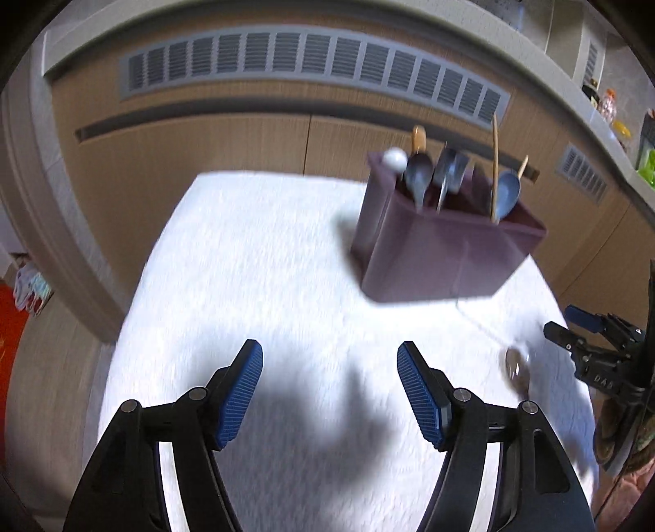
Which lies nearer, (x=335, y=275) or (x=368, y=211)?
(x=368, y=211)

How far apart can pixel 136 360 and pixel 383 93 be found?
39.7 centimetres

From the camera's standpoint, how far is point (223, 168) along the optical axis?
0.336 m

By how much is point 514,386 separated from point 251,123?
0.441 metres

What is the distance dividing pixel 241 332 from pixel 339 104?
0.299m

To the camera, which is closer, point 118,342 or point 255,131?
point 118,342

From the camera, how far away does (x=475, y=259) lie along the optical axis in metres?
0.189

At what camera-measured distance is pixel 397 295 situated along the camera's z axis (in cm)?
21.4

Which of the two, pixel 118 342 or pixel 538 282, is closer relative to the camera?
pixel 118 342

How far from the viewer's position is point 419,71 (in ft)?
0.766

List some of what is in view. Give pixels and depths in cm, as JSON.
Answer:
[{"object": "lone metal spoon", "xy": [516, 368], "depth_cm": 18.1}, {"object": "white-covered desk", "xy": [254, 262], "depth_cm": 23.0}, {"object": "purple utensil box", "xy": [442, 249], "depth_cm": 17.3}]

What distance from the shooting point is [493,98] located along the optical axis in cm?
24.4

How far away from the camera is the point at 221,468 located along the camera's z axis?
0.379 ft

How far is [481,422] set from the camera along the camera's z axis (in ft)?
0.185

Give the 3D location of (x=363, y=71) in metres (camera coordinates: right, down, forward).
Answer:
(0.044, -0.260, 0.239)

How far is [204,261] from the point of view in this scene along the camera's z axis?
0.723 ft

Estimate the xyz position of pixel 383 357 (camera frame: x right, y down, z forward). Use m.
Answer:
(0.043, 0.064, 0.189)

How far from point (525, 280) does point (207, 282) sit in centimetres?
40.5
